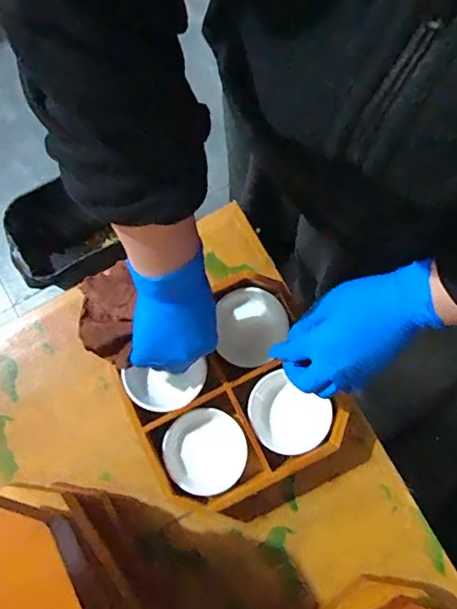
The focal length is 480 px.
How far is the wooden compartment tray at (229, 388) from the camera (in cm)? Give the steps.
Edge pixels: (170, 499), (349, 400)
True span ≈ 22.0 cm
Apparent span = √((349 − 170)² + (499 − 400)²) = 205 px
Depth = focal length × true span ÷ apparent span = 480 × 22.0 ÷ 205 = 51.5 cm
